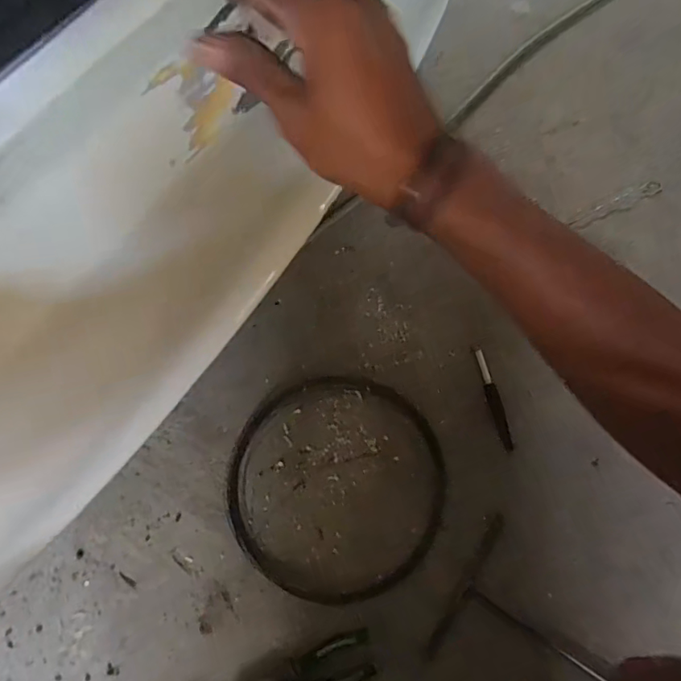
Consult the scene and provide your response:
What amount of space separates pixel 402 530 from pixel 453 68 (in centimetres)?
91.6

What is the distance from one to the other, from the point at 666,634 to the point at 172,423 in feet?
2.242

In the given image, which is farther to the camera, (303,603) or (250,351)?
(250,351)

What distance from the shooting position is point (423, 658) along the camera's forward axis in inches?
24.50

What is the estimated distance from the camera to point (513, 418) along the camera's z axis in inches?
28.06

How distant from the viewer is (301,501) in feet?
2.314

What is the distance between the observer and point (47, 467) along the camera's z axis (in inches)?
13.04

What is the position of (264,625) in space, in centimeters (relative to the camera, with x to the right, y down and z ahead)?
(-9.2, 34.8, 64.3)

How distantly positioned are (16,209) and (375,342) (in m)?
0.573

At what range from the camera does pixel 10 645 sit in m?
0.657

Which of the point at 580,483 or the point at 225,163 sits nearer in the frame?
the point at 225,163

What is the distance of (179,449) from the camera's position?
0.741 meters

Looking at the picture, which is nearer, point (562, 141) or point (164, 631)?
point (164, 631)

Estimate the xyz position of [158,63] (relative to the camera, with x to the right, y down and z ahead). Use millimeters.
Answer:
(-103, -156, 298)

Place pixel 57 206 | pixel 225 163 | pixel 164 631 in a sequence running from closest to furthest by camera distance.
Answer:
pixel 57 206 → pixel 225 163 → pixel 164 631

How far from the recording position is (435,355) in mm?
774

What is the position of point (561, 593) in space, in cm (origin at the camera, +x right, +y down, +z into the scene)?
(27.6, 31.7, 64.7)

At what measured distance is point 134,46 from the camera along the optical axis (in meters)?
0.295

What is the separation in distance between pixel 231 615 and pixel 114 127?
0.582 metres

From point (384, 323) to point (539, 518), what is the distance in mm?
348

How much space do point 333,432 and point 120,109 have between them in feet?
1.722

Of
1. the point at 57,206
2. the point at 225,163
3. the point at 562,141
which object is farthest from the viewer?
the point at 562,141

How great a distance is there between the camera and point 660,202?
33.69 inches
